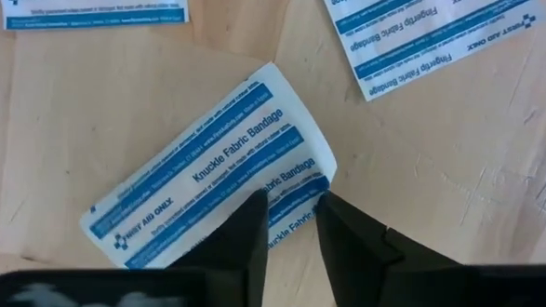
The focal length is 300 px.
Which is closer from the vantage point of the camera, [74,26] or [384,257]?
[384,257]

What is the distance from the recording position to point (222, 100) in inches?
4.05

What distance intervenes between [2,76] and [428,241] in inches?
6.35

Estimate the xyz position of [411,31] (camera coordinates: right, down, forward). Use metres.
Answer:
(0.045, -0.040, 0.099)

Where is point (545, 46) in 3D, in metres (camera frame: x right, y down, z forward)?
(0.089, -0.035, 0.099)

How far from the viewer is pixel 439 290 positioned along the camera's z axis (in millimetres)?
43

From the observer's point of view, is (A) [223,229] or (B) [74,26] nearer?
(A) [223,229]

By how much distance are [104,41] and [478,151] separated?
133 mm

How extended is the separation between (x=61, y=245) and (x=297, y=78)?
0.351 ft

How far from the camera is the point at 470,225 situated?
110 millimetres

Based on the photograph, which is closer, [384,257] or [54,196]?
[384,257]

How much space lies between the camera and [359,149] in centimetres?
10.5

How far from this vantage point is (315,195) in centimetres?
10.8

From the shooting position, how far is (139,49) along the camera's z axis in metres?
0.100

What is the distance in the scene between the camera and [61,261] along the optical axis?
0.374ft

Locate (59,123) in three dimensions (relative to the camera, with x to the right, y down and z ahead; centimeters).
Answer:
(-7.5, -1.1, 10.5)

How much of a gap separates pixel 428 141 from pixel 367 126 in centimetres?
2.2

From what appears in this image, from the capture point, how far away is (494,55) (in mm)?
100

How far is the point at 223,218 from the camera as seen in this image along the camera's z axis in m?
0.110

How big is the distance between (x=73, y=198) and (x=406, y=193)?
0.396ft

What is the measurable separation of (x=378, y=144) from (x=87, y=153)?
0.102 meters
